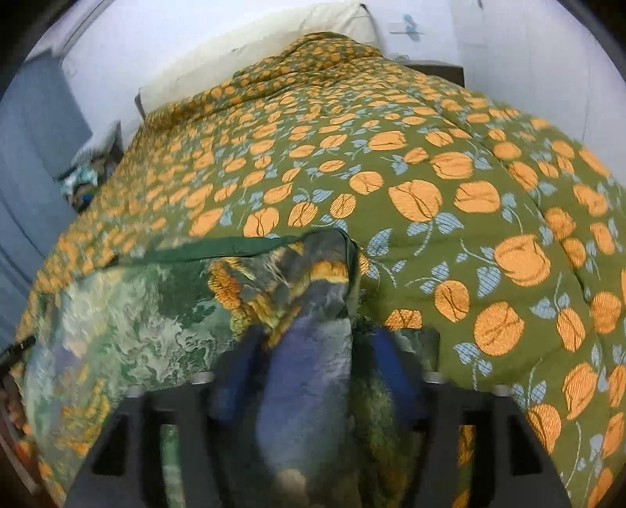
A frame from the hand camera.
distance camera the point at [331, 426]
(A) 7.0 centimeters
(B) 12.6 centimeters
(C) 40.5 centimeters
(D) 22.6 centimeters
(A) 7.0 centimeters
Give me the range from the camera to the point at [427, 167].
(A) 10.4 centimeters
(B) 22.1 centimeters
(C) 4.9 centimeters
(B) 22.1 centimeters
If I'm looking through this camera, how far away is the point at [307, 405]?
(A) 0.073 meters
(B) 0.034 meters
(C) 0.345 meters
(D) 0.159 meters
(A) 0.073 meters
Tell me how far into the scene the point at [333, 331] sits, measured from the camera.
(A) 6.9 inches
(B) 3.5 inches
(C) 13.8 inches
(B) 3.5 inches
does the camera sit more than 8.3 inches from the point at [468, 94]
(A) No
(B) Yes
(B) Yes
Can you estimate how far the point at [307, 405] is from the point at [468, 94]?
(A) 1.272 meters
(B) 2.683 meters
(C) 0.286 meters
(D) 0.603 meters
(D) 0.603 meters
